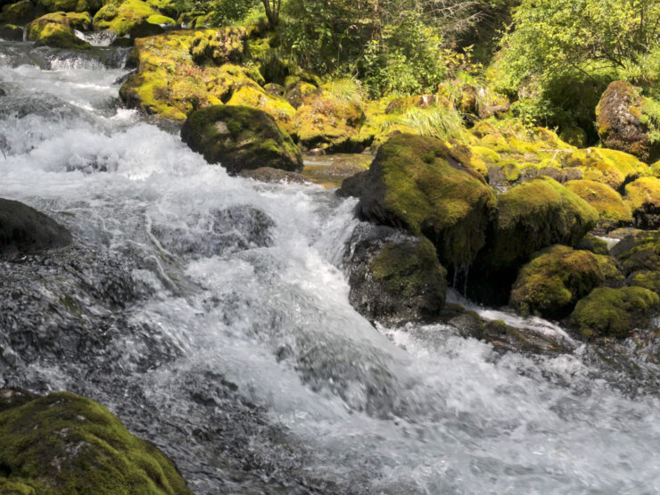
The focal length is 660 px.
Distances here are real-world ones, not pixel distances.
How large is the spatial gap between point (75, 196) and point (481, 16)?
18.0 metres

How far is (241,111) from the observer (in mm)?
12808

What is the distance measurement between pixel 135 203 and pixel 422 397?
5.22 metres

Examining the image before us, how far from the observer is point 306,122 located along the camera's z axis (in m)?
16.1

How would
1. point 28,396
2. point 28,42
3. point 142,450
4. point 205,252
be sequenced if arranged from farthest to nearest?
point 28,42 > point 205,252 > point 28,396 > point 142,450

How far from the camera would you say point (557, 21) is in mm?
17694

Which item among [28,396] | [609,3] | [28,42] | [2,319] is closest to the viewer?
[28,396]

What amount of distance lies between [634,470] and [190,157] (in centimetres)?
935

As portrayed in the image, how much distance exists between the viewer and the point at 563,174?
14188 millimetres

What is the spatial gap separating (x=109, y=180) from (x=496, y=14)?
18708 mm

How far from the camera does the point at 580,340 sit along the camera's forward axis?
792 cm

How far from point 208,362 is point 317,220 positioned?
3.83 metres

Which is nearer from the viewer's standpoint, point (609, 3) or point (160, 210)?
point (160, 210)

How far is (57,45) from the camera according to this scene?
1958 centimetres

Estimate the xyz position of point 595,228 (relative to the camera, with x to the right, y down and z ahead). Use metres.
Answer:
(4.95, -0.36, 12.22)

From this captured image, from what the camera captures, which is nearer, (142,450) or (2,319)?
(142,450)

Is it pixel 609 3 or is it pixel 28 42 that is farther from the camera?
pixel 28 42

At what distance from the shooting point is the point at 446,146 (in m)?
10.2

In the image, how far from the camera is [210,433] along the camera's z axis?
5.24m

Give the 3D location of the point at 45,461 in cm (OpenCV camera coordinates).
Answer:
(-130, 98, 304)

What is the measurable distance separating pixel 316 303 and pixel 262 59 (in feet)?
42.1

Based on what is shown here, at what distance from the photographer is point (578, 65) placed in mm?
17983

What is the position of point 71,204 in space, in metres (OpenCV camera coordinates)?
(-3.59, -0.60, 9.10)
